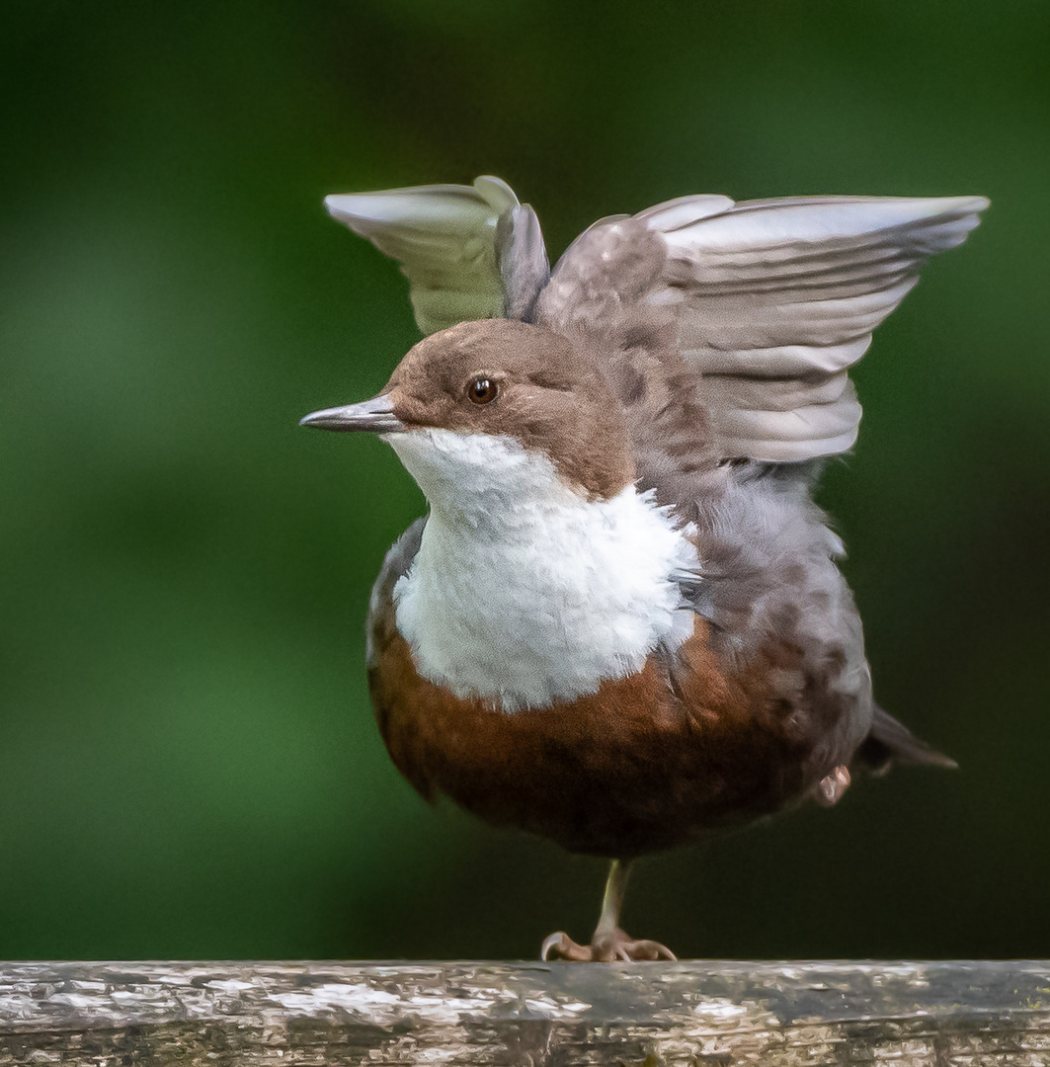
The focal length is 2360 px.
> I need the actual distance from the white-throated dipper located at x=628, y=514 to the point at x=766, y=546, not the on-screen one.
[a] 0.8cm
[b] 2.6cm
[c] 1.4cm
b
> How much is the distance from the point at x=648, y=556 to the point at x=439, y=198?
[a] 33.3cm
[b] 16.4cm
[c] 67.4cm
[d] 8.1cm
d
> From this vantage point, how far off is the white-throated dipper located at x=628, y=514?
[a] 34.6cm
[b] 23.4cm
a
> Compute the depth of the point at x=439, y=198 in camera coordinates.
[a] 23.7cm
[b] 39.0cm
b
